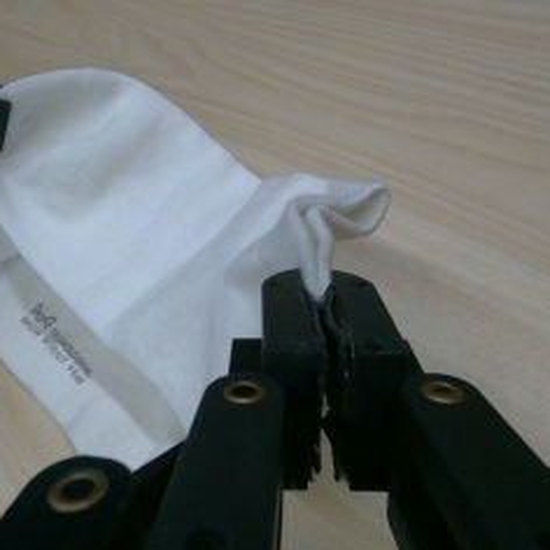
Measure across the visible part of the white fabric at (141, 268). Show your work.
Actual size: about 12.1 cm
Edge pixels: (70, 437), (200, 130)
Size in the image = sqrt((200 - 70)^2 + (437 - 130)^2) = 333 px
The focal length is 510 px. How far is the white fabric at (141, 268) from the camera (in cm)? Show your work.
Distance from the camera = focal length * actual size / size in the image = 510 * 12.1 / 333 = 18.5 cm
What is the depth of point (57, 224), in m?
0.18
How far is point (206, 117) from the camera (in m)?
0.26
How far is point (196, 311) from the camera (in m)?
0.15
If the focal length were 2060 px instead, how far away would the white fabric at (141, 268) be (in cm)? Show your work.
Distance from the camera = focal length * actual size / size in the image = 2060 * 12.1 / 333 = 74.9 cm
